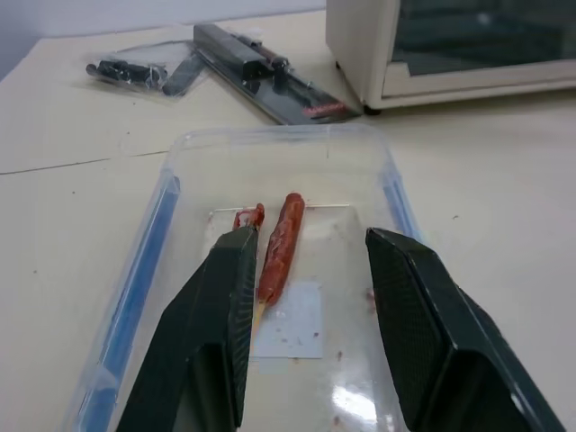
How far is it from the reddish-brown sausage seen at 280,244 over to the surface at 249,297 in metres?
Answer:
0.143 metres
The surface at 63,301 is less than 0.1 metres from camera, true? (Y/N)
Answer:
N
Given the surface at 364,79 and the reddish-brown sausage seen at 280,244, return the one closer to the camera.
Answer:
the reddish-brown sausage seen at 280,244
